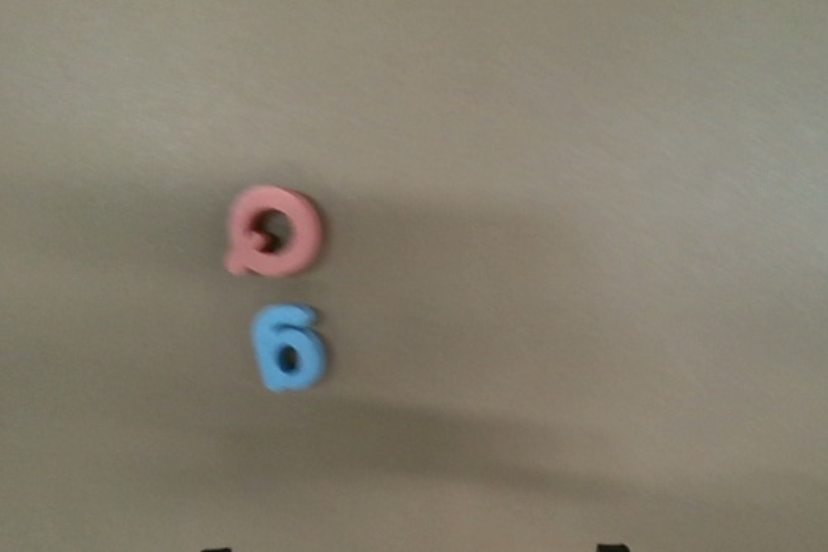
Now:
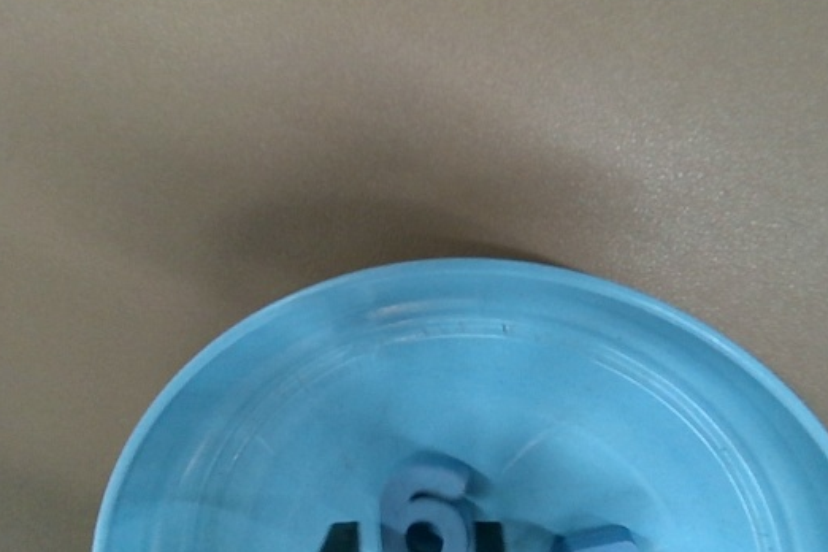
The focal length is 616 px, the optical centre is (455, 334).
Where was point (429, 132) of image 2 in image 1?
out of view
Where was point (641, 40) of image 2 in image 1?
out of view
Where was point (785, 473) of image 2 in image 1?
out of view
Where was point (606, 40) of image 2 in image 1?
out of view
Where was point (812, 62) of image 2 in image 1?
out of view
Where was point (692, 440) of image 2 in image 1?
out of view
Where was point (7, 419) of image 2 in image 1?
out of view
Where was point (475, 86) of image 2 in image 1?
out of view
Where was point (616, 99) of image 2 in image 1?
out of view
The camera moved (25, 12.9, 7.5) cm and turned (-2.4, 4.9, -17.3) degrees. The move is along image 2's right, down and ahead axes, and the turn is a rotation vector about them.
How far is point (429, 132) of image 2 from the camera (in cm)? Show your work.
Same point in image 1: out of view, so can't triangulate
Depth ≈ 15.0 cm
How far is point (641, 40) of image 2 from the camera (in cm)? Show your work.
Same point in image 1: out of view, so can't triangulate
Depth ≈ 14.1 cm
